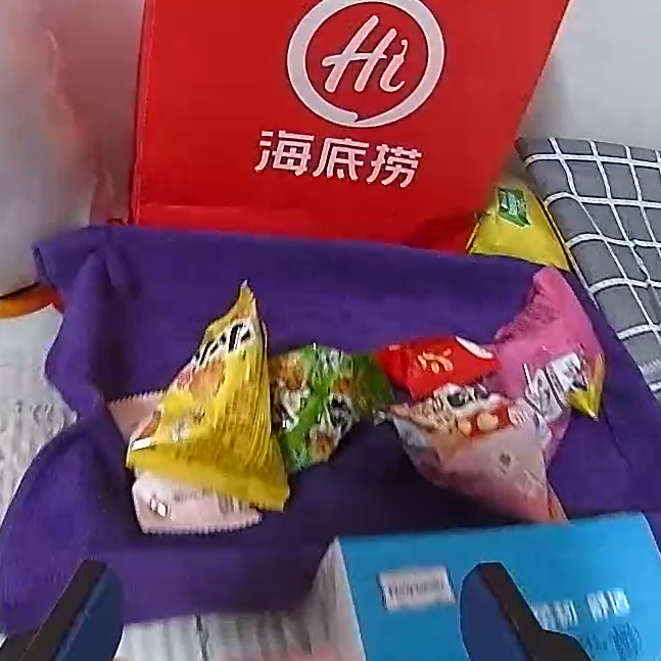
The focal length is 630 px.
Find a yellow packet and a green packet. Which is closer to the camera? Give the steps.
Yellow packet: pixel (208, 436), depth ≈ 24.2 cm
Green packet: pixel (322, 390), depth ≈ 27.5 cm
Comparison: 24.2 < 27.5
Answer: yellow packet
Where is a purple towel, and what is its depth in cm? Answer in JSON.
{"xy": [140, 294], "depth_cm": 34.0}
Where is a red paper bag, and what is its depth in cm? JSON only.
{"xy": [356, 8], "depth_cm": 26.1}
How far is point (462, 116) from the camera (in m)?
0.322
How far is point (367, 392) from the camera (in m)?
0.282
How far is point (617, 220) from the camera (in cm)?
44.1
